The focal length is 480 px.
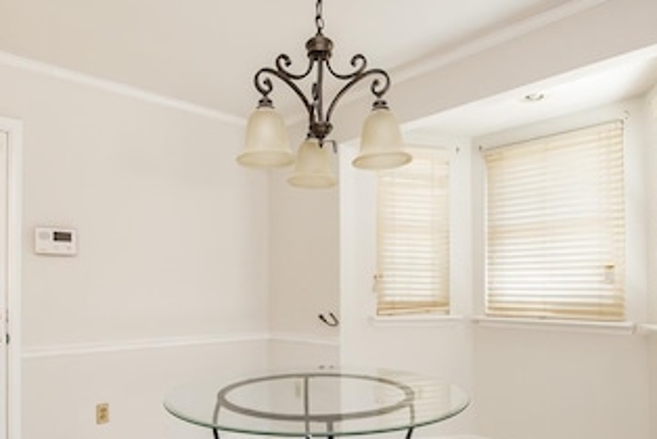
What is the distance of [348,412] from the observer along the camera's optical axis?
1.55 m

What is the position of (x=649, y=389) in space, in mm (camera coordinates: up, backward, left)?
(-1021, -2678, -1884)

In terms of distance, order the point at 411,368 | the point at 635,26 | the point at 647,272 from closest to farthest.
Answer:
the point at 635,26 → the point at 647,272 → the point at 411,368

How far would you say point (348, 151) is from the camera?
3.53 meters

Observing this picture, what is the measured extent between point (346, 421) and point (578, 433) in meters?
2.26

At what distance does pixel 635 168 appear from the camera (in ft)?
9.75

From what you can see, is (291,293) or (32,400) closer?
(32,400)

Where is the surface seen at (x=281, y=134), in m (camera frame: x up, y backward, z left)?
(0.28, -1.79, 0.17)

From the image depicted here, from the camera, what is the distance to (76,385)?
9.26 ft

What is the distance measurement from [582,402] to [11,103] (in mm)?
3888

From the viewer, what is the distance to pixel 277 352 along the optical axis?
373cm

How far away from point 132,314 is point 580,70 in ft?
9.61

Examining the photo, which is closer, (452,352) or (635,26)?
(635,26)

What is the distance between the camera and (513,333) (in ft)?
11.0

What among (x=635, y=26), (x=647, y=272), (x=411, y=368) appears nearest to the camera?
(x=635, y=26)

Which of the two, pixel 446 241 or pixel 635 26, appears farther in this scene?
pixel 446 241

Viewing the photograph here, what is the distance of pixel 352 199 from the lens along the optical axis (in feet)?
11.4

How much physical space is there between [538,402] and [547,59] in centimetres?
214

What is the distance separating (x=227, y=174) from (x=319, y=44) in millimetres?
2065

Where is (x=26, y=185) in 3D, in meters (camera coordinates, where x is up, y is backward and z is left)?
(0.16, -2.85, 1.74)

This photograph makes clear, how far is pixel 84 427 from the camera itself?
9.20 ft

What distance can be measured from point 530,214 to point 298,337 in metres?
1.90

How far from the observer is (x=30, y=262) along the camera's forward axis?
110 inches
